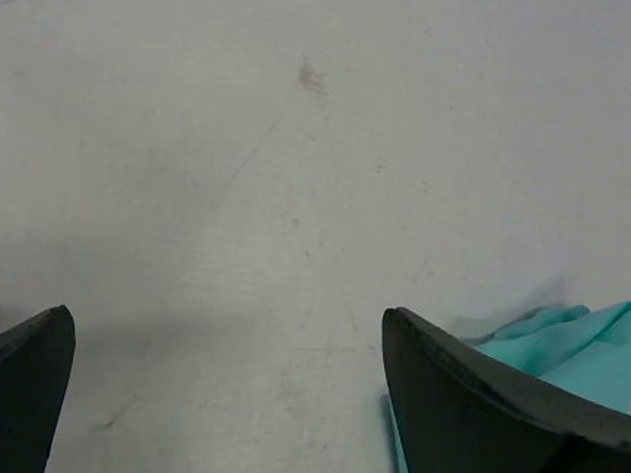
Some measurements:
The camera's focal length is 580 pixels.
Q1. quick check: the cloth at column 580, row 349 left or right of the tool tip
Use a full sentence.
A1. The lateral correction needed for the cloth at column 580, row 349 is to the right.

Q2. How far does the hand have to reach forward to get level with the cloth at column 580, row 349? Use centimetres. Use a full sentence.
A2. Along the tool axis, the cloth at column 580, row 349 sits beyond the tool tip by 8.8 centimetres.

